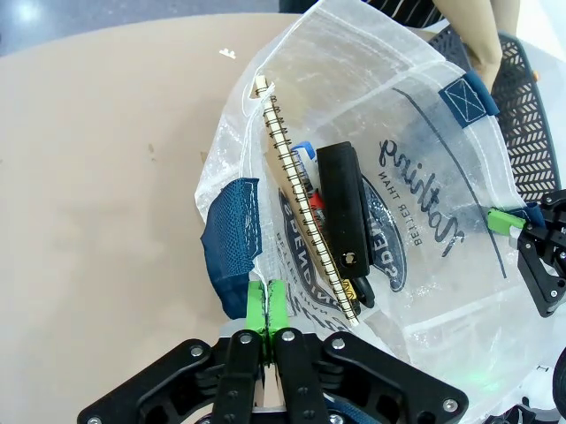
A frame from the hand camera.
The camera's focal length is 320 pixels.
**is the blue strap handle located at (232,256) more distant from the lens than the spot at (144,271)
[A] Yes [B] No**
B

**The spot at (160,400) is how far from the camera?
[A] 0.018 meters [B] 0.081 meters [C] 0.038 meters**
B

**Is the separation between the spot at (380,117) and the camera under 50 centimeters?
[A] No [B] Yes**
B

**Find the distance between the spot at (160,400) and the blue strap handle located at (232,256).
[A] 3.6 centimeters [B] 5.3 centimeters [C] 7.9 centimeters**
C

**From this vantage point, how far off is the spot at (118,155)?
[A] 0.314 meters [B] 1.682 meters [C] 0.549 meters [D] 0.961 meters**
A

